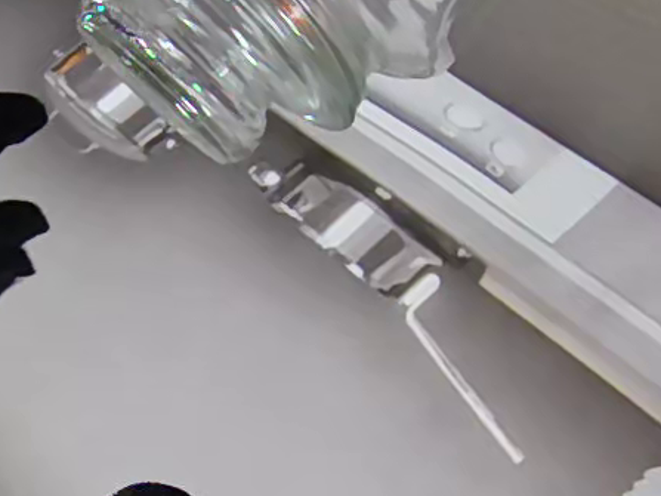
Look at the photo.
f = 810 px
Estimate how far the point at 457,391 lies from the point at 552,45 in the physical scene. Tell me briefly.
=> As the crow flies, the point at 552,45 to the point at 457,391 is 19.4 cm.
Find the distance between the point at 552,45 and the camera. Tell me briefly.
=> From where the picture was taken, the point at 552,45 is about 47.1 cm away.
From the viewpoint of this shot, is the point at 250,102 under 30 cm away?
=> Yes
